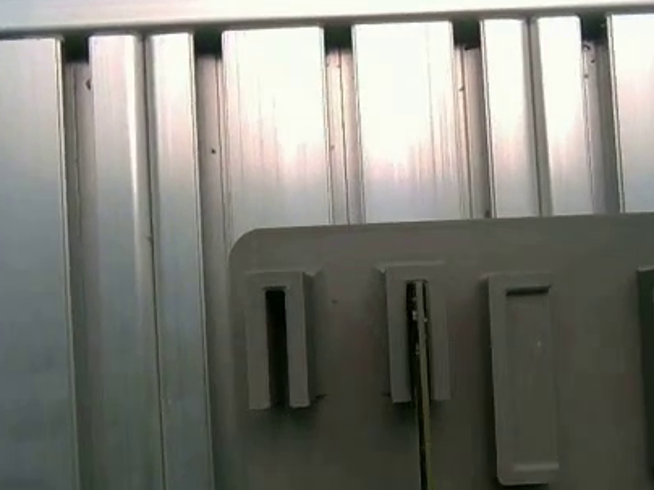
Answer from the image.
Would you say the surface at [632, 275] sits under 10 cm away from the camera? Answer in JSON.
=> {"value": false}
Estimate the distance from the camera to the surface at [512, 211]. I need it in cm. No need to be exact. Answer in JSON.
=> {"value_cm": 19}
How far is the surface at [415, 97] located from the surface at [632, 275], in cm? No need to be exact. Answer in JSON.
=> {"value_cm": 8}
